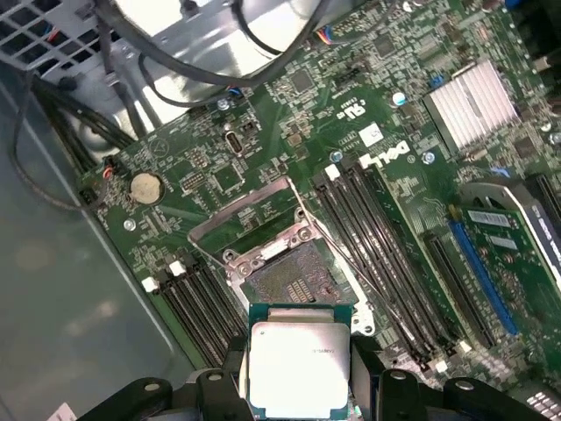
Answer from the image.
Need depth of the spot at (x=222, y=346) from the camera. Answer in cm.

24.0 cm

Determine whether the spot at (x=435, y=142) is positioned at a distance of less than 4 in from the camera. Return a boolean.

False

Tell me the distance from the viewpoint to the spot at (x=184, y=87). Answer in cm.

23.9 cm

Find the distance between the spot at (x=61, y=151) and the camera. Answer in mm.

237 mm

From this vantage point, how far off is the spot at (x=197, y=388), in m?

0.107 m

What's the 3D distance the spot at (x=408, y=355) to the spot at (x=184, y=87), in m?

0.247 m

